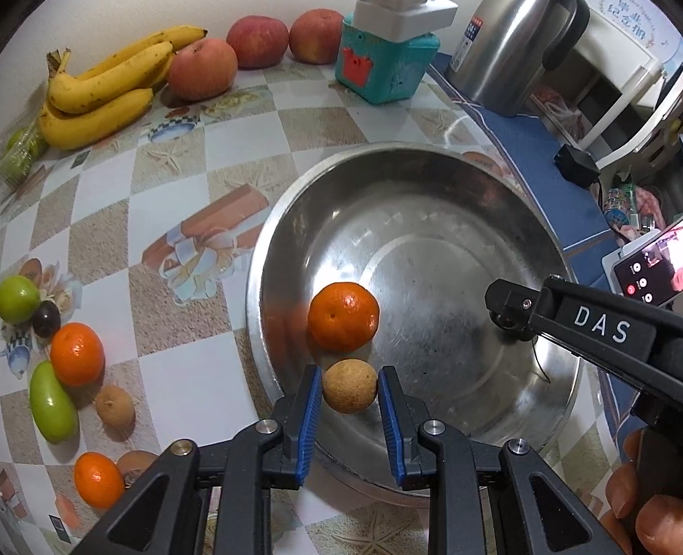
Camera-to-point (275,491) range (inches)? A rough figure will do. Relative to the camera, point (275,491) sits at a depth of 5 inches.
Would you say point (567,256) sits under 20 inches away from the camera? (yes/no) Yes.
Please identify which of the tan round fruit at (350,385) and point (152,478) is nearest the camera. In the depth comparison of the tan round fruit at (350,385) and point (152,478), the closer one is point (152,478).
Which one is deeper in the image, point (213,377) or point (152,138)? As for point (152,138) and point (213,377), the farther away is point (152,138).
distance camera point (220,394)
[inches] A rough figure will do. Point (220,394) has a depth from the camera of 5 inches.
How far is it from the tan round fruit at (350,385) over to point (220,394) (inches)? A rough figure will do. The real-world distance between the tan round fruit at (350,385) and point (220,394) is approximately 3 inches.
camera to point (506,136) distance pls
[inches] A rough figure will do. Looking through the camera, point (506,136) is about 11 inches away.
